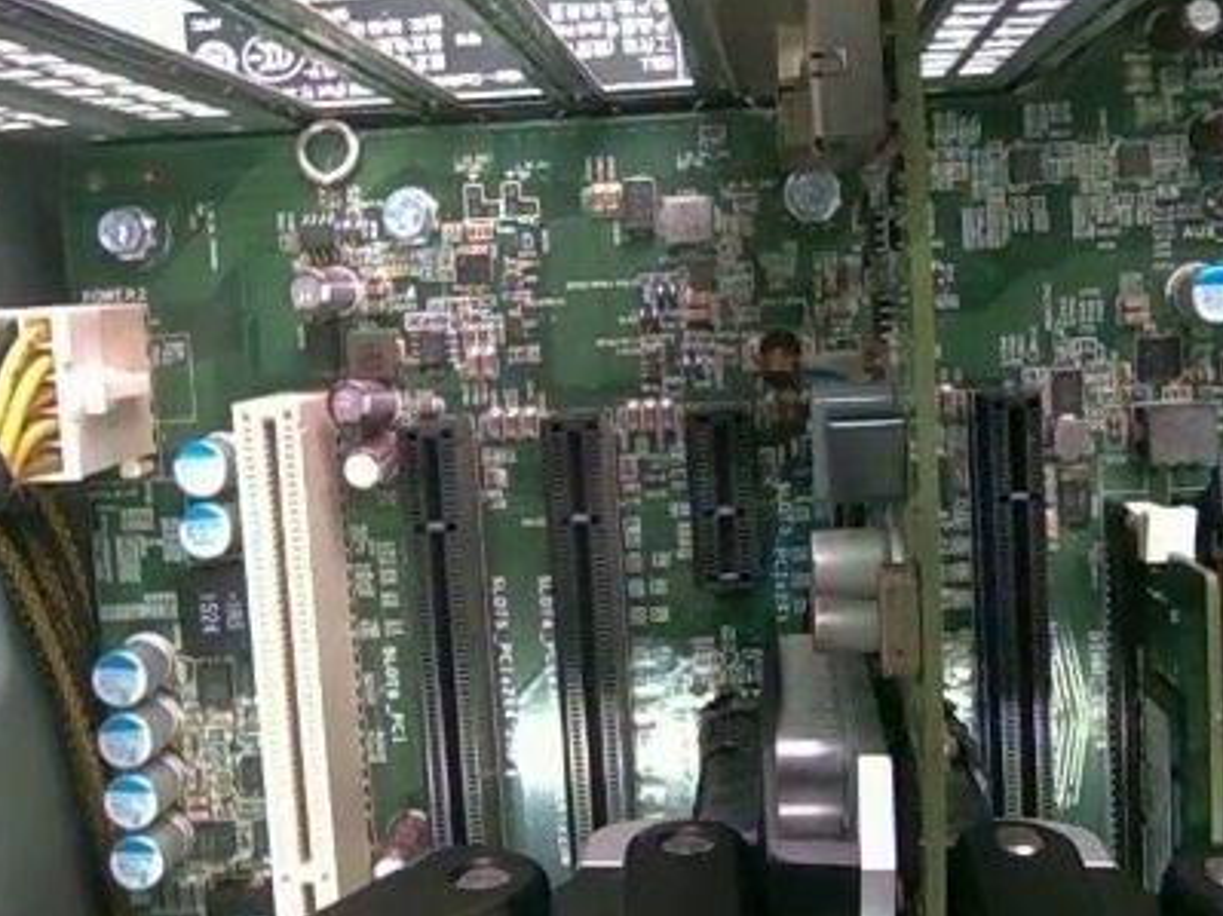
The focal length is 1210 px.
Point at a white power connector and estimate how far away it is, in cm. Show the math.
Pixel: (99, 341)
Opposite edges: (59, 307), (72, 478)
Size in pixels = sqrt((72 - 59)**2 + (478 - 307)**2) = 171 px
True size ~ 2.2 cm
Distance = focal length * true size / size in pixels = 1210 * 2.2 / 171 = 15.6 cm
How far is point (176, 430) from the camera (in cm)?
17.8
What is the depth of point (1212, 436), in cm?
17.3
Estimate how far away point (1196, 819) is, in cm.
15.5
